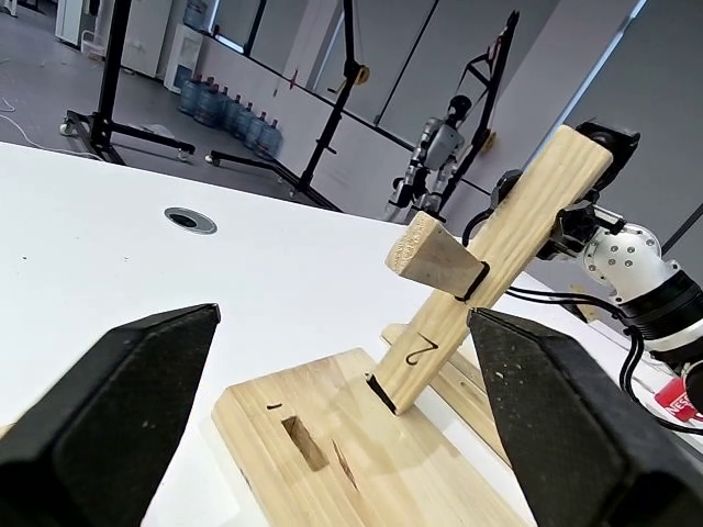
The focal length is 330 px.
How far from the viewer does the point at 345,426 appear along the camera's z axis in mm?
226

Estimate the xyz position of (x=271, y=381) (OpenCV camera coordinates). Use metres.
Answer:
(-0.055, 0.065, 0.231)

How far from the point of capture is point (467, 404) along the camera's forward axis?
333 mm

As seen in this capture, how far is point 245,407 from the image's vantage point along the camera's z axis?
0.667 feet

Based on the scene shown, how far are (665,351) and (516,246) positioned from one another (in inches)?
9.24

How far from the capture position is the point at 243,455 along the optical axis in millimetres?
192

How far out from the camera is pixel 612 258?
0.33 metres

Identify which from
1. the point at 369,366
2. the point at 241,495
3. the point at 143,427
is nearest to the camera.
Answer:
the point at 143,427

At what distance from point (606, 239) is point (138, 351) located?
39.5cm

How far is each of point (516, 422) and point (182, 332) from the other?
0.08 meters

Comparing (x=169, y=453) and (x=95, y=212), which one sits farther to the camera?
(x=95, y=212)

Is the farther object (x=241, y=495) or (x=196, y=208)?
(x=196, y=208)

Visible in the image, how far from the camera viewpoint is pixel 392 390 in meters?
0.27

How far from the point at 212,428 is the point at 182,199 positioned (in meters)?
0.35

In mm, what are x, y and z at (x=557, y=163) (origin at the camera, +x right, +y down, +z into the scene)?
(138, -83, 224)

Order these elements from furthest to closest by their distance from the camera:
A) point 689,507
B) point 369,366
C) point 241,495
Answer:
point 369,366, point 241,495, point 689,507

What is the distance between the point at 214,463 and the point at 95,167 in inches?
15.73

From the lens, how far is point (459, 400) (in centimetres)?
33.8

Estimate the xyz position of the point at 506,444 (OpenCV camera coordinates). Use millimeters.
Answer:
(36, 36, 76)

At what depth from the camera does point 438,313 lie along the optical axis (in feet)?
0.84

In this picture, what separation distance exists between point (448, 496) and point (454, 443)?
0.09m

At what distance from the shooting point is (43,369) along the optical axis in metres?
0.19

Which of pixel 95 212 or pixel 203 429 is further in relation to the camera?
pixel 95 212
